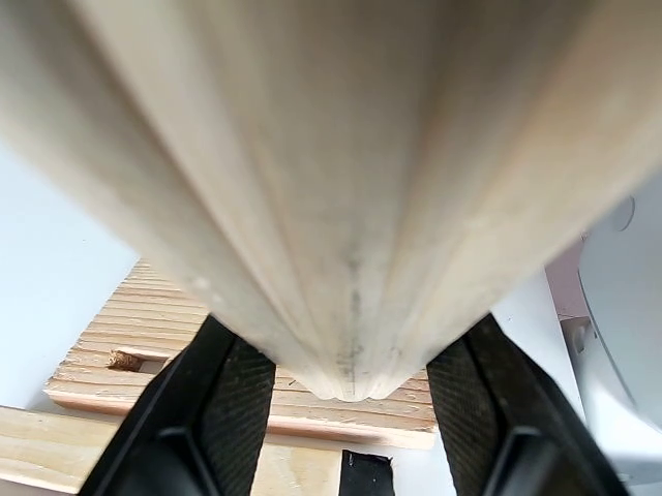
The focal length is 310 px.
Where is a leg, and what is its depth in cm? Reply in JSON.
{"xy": [340, 155], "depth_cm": 3.5}
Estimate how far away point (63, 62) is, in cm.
3.1
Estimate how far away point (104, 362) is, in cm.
21.0
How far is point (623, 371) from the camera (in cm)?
17.2
